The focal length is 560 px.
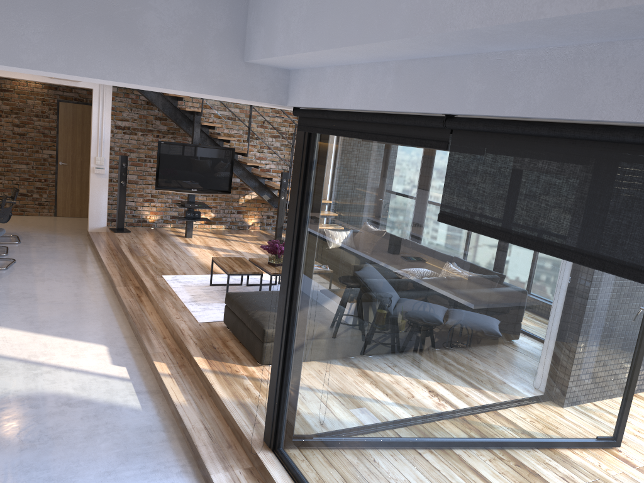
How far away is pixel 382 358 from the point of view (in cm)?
245

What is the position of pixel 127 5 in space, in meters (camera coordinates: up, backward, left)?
(1.09, -2.49, 0.87)

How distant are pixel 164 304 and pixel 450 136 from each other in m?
4.39

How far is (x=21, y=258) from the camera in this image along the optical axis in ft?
24.6

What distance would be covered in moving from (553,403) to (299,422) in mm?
1785

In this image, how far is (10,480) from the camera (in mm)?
3179

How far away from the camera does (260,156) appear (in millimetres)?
10124

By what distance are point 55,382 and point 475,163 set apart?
3.83 metres

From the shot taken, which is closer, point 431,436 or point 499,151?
point 499,151

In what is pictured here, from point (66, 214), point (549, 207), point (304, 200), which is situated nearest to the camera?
point (549, 207)

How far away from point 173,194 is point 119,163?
1.15 m

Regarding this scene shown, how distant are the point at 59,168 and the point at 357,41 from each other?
976cm

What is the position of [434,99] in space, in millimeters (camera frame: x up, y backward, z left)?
(515, -1901, -383)

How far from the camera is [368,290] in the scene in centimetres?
255

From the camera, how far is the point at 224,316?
17.5 feet

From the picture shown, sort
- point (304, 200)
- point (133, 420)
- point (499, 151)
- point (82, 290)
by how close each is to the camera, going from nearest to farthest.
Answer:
point (499, 151) → point (304, 200) → point (133, 420) → point (82, 290)

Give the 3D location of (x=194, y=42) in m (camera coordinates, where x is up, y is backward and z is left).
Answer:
(0.99, -2.66, 0.61)

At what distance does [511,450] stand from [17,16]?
253cm

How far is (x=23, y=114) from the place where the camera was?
9.77 meters

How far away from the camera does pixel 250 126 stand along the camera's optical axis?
8.86 metres

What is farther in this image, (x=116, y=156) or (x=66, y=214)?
(x=66, y=214)

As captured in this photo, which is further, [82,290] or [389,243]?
[82,290]

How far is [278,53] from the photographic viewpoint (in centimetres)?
241
